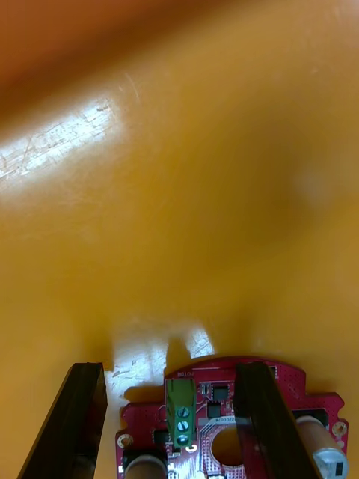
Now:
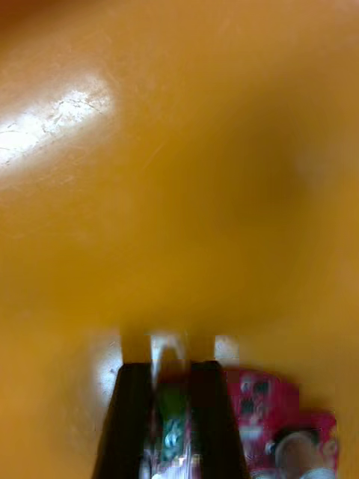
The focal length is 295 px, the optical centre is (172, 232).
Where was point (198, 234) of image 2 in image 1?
[198, 275]
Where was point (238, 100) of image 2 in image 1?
[233, 161]
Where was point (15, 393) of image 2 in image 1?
[33, 413]
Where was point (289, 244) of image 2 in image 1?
[280, 282]
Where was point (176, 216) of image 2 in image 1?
[178, 260]
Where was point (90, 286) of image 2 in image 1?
[102, 320]
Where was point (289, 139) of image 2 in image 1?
[278, 193]
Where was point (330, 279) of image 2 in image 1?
[317, 312]
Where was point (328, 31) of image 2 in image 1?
[312, 103]
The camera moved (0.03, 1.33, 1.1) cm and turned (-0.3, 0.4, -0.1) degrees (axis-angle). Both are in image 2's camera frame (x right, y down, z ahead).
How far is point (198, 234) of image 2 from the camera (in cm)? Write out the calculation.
Match in image 1: (198, 275)
Lens distortion: small
Without the rotation = (198, 275) rotated by (0.3, -0.4, 0.1) degrees = (196, 273)
Shift in y = 273 - 234 = 39 px
Pixels from centre = 273 - 232 = 41 px
Depth = (focal length * move down - pixels from centre * move ahead) / shift = (295 * 1.33 - 41 * 1.1) / 39 = (392.35 - 45.1) / 39 = 347.25 / 39 = 8.9 cm
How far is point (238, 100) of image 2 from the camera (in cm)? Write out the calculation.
Match in image 1: (233, 161)
Lens distortion: small
Without the rotation = (233, 161) rotated by (0.3, -0.4, 0.1) degrees = (231, 160)
Shift in y = 160 - 100 = 60 px
Pixels from centre = 160 - 232 = -72 px
Depth = (focal length * move down - pixels from centre * move ahead) / shift = (295 * 1.33 - (-72) * 1.1) / 60 = (392.35 - (-79.2)) / 60 = 471.55 / 60 = 7.9 cm
